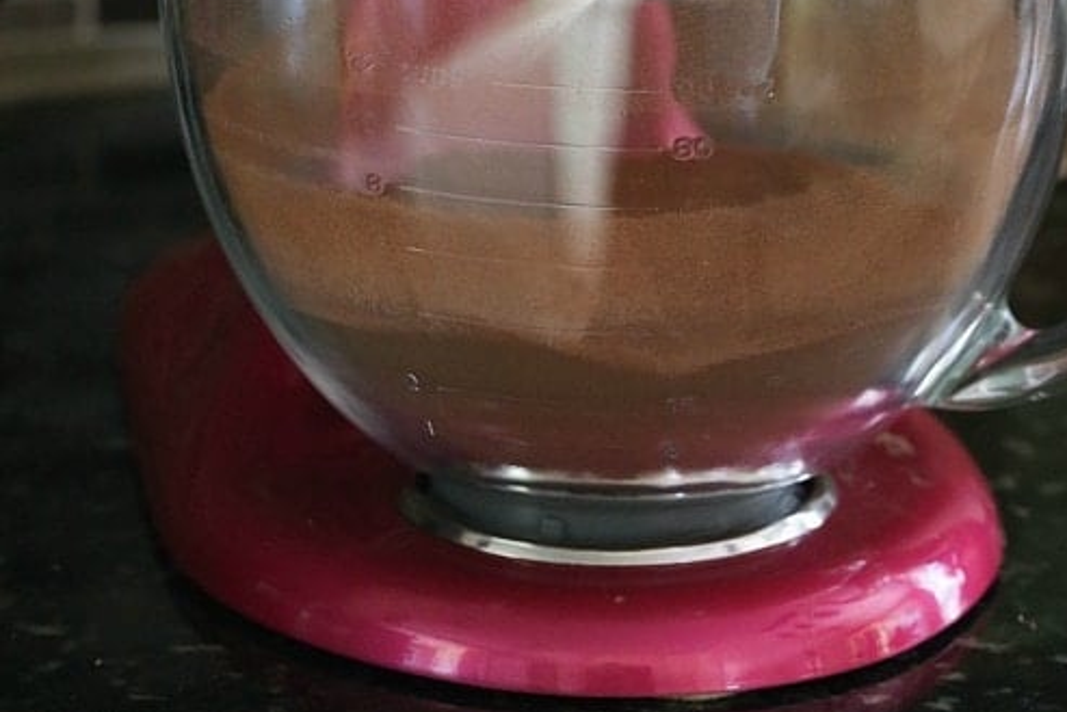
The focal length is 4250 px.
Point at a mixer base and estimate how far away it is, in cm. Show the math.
Position in the image: (494, 611)
Endpoints: (137, 449), (949, 624)
Apparent span = sqrt((949 - 137)^2 + (624 - 449)^2) = 831 px
Real span: about 21.9 cm
Distance from the camera = focal length * real span / apparent span = 4250 * 21.9 / 831 = 112.0 cm
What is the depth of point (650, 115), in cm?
104.4
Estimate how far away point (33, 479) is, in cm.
120.8
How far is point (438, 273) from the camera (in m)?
1.062
